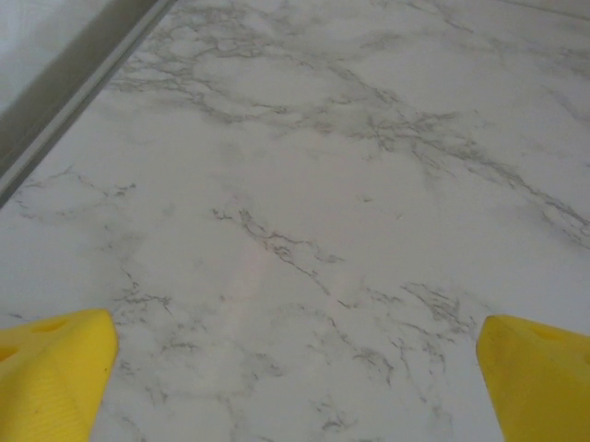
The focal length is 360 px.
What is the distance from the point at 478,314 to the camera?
0.226 meters

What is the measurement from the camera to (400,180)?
0.883 feet

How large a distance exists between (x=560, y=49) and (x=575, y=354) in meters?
0.377

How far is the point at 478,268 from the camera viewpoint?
0.240 meters

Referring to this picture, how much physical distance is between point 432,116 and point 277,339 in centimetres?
21.6

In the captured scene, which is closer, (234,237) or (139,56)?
(234,237)

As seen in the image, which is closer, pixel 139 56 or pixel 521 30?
pixel 139 56

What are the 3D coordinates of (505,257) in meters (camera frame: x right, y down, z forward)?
(0.144, 0.026, 0.243)

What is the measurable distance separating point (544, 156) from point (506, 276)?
0.370 ft

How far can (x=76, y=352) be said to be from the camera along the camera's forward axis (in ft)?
0.262

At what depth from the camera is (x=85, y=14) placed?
1.156 feet

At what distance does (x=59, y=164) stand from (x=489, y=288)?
32.1 cm

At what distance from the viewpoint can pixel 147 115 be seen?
11.58 inches

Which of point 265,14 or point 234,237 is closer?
point 234,237

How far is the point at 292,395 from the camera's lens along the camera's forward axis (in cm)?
20.5

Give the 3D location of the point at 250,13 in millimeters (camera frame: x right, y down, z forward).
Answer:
(-43, -203, 352)

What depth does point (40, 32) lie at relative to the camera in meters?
0.318
